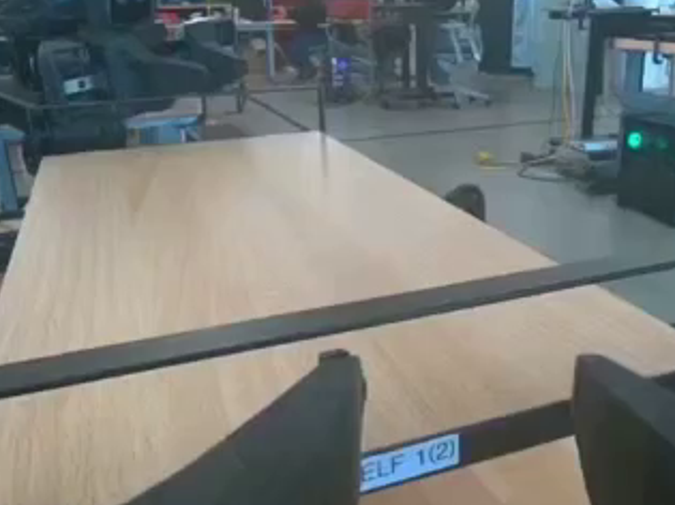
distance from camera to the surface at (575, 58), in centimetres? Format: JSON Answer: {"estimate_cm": 386.0}
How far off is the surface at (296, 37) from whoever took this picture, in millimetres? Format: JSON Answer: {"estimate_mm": 4357}
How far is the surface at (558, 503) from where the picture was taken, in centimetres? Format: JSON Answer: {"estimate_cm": 34.0}
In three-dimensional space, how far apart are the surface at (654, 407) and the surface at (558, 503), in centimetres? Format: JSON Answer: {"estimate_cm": 29.2}
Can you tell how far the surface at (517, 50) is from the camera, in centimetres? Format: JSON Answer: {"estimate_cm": 453.9}
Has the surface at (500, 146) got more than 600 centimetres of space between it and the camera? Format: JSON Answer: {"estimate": false}
